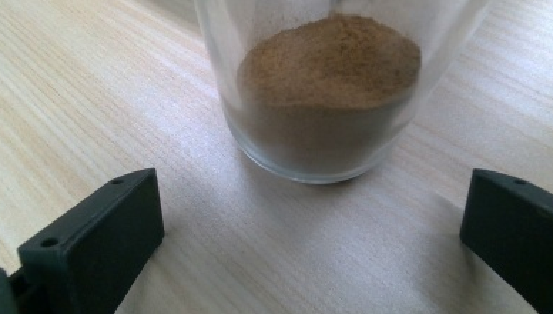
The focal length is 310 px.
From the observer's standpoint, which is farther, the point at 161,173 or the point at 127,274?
the point at 161,173

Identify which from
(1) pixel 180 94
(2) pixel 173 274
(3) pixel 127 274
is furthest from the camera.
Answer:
(1) pixel 180 94

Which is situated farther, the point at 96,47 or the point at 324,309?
the point at 96,47

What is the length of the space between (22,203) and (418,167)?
183 millimetres

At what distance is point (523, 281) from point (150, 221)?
10.8 cm

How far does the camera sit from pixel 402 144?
0.152 meters

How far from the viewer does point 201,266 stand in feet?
0.413

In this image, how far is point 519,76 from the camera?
6.78 inches

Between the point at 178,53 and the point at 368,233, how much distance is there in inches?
5.76

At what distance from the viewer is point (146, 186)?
0.313 ft

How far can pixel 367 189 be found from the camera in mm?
141

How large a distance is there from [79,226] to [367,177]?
0.114 m

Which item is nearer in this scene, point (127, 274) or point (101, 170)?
point (127, 274)

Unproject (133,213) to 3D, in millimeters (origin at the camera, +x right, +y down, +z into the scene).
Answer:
(-41, 16, 89)

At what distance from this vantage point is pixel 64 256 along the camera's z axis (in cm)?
6.3

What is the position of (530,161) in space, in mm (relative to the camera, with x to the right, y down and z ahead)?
(122, 2, 145)

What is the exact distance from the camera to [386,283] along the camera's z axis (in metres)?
0.121

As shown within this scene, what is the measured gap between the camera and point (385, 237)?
0.130m

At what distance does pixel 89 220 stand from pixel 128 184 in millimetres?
19

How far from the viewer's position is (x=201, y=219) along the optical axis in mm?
136

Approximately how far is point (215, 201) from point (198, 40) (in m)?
0.108

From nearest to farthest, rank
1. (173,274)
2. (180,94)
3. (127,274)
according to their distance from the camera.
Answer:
(127,274) → (173,274) → (180,94)

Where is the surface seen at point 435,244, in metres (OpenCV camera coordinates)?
(0.067, 0.037, 0.128)
